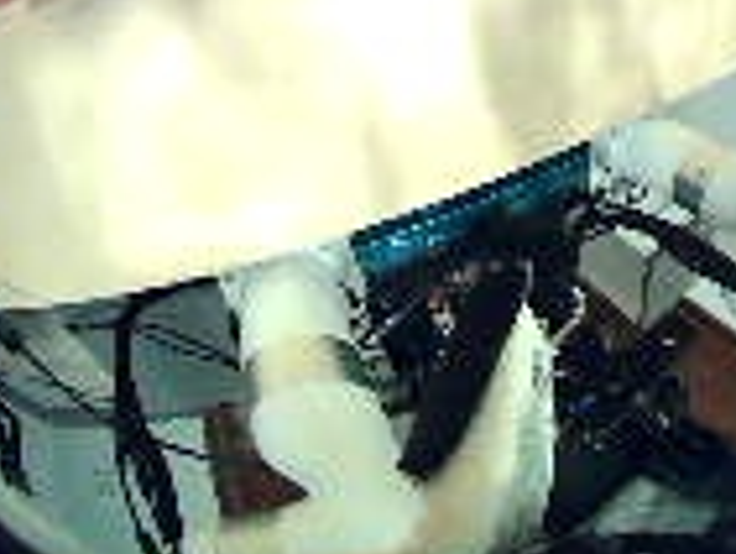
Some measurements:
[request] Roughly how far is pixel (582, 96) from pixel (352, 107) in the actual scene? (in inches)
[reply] 9.3 in.
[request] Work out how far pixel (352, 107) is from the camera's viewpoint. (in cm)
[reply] 28.7 cm.
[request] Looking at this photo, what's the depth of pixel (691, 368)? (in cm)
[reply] 131.4 cm.
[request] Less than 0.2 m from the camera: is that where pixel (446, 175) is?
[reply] No.
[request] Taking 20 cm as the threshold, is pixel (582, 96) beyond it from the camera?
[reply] Yes.
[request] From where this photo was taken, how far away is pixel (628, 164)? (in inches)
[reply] 16.4 in.
